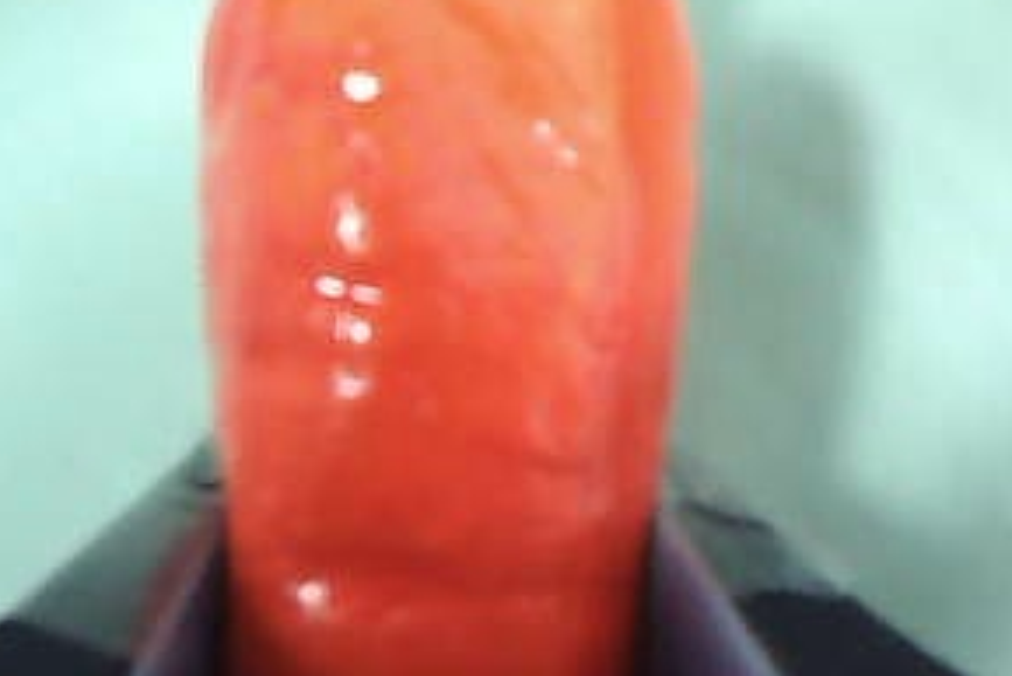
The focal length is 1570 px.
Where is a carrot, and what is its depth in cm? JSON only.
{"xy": [446, 387], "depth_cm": 10.4}
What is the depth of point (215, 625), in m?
0.11
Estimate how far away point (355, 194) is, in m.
0.10
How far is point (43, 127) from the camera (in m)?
0.18
